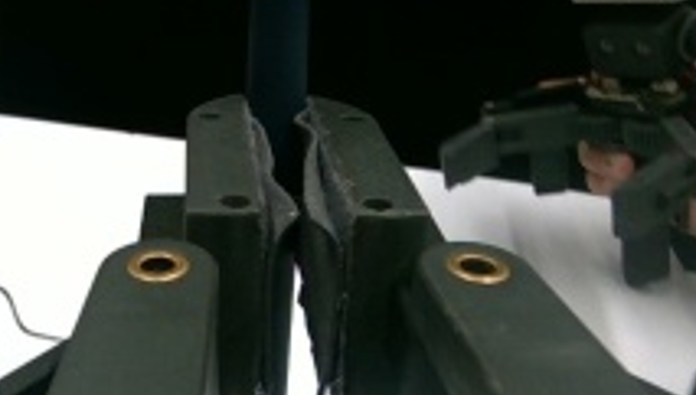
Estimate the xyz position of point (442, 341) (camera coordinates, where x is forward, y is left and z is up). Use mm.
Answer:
(74, -9, -14)

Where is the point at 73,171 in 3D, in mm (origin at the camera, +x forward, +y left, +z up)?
(476, 193, 18)

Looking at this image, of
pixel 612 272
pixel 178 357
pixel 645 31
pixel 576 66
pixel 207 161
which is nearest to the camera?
pixel 178 357

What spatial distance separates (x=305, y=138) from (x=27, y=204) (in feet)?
1.238

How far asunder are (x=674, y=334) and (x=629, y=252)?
0.053 meters

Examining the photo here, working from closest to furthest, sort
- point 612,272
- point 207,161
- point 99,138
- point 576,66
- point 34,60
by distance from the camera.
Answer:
point 207,161
point 612,272
point 99,138
point 576,66
point 34,60

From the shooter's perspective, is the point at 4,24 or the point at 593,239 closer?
the point at 593,239

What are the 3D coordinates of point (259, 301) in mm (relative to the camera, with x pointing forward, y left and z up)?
(86, 11, -13)

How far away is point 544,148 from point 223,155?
0.317 m

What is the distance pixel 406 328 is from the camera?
0.277 ft

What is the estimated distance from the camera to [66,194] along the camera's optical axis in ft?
1.467

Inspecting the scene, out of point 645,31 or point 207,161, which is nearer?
point 207,161

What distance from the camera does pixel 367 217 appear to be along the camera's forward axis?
8.4cm

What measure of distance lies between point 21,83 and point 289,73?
95.6cm

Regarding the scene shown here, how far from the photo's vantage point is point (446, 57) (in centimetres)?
75.4

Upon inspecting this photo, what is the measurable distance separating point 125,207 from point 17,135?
5.86 inches

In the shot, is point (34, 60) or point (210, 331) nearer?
point (210, 331)

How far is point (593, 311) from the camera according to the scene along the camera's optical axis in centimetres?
41.7

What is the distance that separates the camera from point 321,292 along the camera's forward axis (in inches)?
3.68

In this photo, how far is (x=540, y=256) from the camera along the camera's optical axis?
0.461 meters

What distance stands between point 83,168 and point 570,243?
0.331 m

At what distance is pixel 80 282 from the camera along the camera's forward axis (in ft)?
1.204

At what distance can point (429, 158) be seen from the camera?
793 mm
